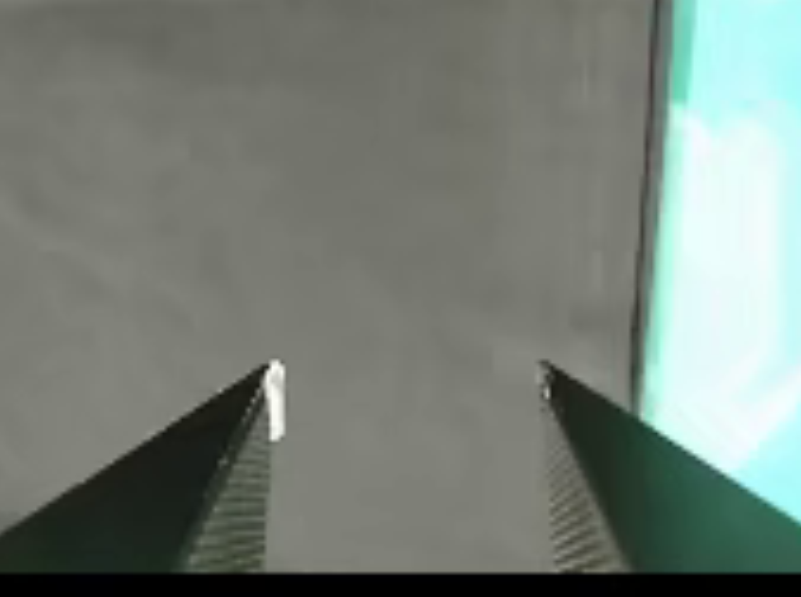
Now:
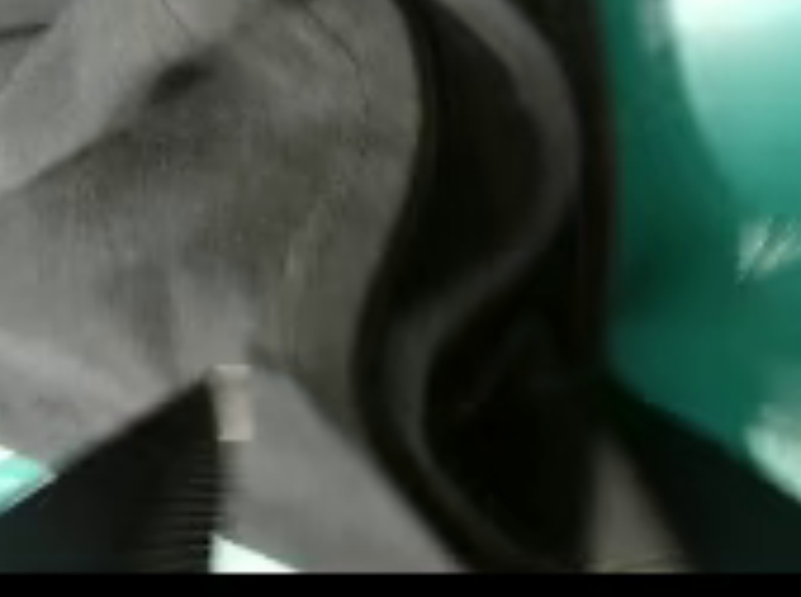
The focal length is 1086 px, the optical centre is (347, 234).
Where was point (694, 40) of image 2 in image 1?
out of view
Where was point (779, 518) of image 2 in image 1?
on the gripper
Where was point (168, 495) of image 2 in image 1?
on the gripper
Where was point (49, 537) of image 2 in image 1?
on the gripper
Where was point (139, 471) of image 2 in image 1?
on the gripper
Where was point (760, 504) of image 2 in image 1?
on the gripper
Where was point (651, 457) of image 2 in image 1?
on the gripper
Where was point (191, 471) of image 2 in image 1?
on the gripper
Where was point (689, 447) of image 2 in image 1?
on the gripper
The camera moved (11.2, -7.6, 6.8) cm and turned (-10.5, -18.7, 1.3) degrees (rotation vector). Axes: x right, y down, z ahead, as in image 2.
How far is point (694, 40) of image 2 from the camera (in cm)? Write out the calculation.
Same point in image 1: out of view, so can't triangulate
Depth ≈ 12.9 cm
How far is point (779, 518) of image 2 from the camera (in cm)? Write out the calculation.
Same point in image 1: it moves with the camera, so can't triangulate
Depth ≈ 11.5 cm
